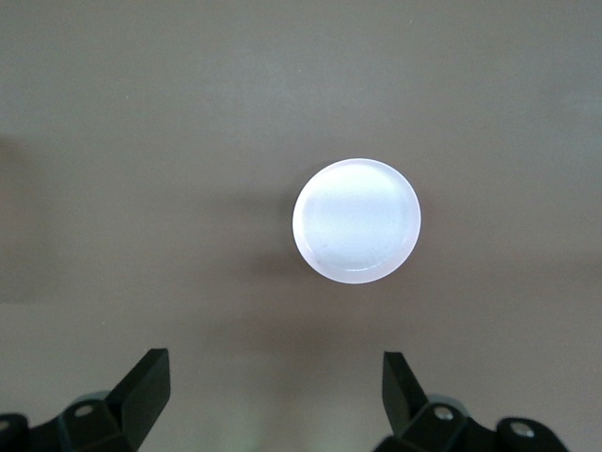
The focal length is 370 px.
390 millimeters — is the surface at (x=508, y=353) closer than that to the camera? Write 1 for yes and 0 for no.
0
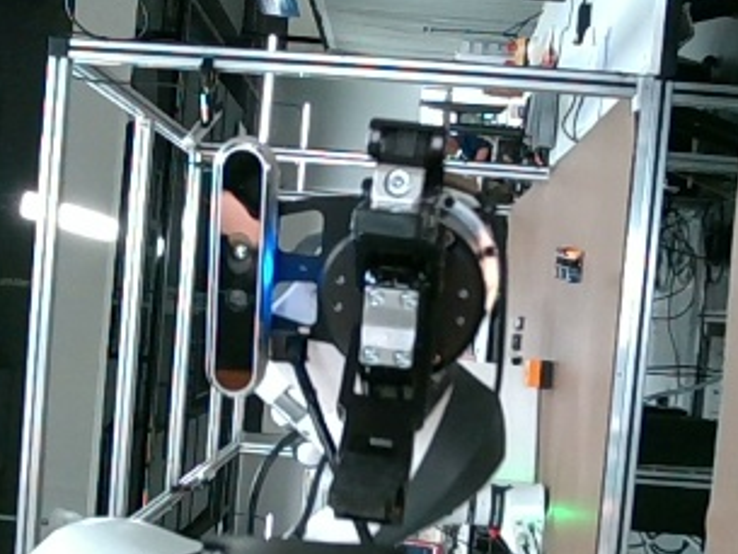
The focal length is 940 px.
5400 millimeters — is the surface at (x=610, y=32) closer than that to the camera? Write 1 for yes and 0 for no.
1
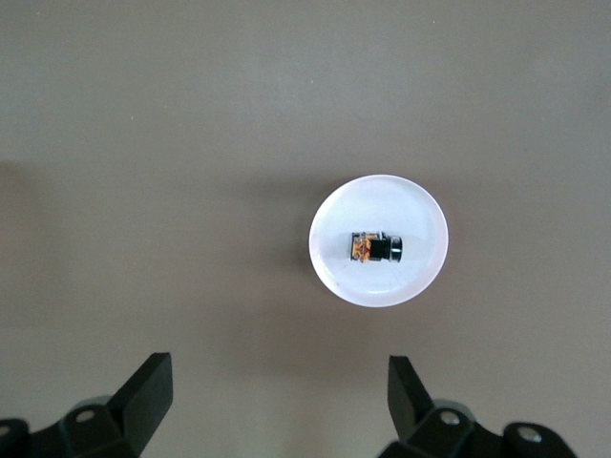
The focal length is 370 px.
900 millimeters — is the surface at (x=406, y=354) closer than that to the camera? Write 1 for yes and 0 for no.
1
